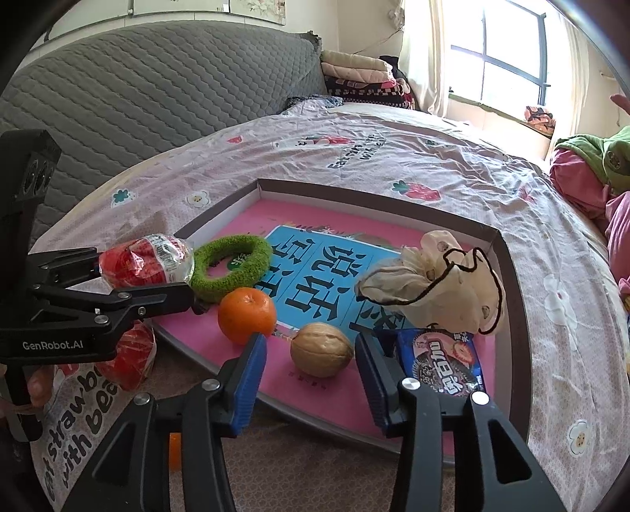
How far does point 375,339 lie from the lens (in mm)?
107

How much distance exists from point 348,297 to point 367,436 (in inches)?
3.99

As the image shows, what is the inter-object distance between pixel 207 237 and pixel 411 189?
0.946 feet

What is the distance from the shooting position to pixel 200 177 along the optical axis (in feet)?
1.177

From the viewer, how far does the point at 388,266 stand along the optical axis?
0.149 m

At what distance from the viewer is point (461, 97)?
1.626m

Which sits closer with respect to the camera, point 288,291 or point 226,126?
point 288,291

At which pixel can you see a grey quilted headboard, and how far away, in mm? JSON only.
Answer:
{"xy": [157, 98], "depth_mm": 496}

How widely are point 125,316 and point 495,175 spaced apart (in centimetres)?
62.8

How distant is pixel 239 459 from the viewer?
9.9 centimetres

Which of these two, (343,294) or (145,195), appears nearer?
(343,294)

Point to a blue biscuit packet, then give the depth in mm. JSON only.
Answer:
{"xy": [445, 362], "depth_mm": 108}

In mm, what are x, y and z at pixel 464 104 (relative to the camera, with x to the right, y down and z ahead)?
(1567, -1770, 1661)

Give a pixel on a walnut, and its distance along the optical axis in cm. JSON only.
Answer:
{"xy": [320, 350], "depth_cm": 12.1}

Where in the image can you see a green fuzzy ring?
(232, 272)

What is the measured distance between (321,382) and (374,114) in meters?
1.159

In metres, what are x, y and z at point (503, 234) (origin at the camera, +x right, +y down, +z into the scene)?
(0.254, -0.055, 0.245)

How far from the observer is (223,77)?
2.246 ft

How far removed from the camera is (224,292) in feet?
0.570

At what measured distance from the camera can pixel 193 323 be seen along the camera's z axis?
16.8cm

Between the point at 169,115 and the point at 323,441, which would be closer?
the point at 323,441

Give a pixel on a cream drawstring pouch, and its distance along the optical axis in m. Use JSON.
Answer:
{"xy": [432, 287], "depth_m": 0.113}
